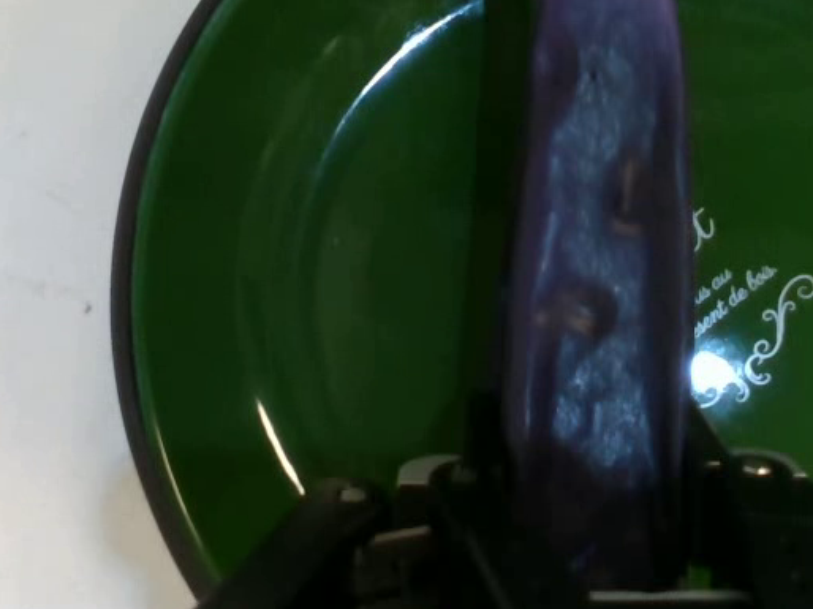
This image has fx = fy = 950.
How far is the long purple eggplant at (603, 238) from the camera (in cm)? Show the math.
True size: about 2.9 cm
Edges: (516, 234), (691, 243)
Apparent size = sqrt((691 - 516)^2 + (243 - 234)^2) = 175 px
Distance = focal length * true size / apparent size = 950 * 2.9 / 175 = 15.7 cm
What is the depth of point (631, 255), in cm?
15.6
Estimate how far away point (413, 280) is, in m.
0.221
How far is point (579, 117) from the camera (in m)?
0.160
